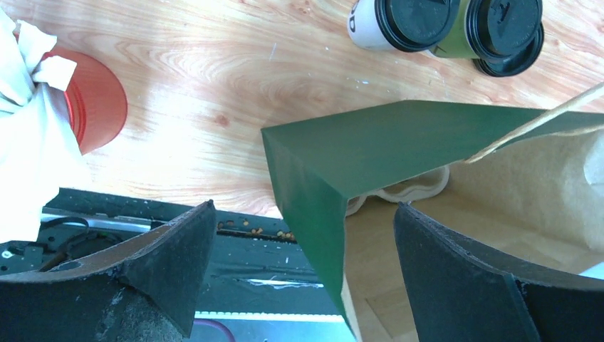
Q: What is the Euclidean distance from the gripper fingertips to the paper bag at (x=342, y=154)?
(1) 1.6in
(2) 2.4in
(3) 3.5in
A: 3
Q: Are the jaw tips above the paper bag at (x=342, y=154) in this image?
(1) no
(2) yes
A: 1
